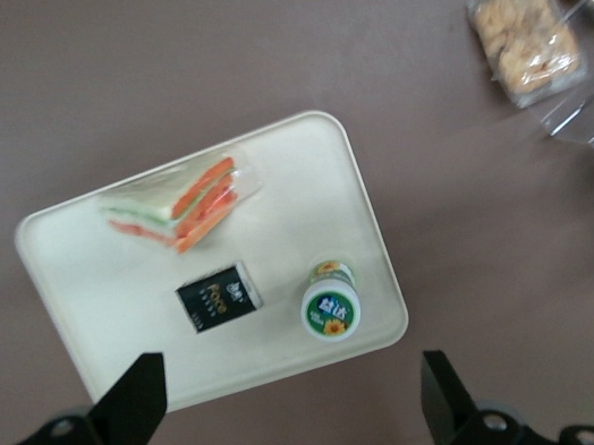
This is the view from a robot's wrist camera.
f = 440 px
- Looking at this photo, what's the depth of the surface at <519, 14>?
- Approximately 37.0 centimetres.
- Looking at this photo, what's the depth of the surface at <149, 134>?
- Approximately 46.7 centimetres.
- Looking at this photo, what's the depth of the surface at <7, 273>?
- Approximately 52.3 centimetres.
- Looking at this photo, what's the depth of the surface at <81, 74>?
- Approximately 46.1 centimetres.
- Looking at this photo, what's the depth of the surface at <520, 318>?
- Approximately 46.8 centimetres.
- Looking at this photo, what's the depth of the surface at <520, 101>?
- Approximately 36.8 centimetres.
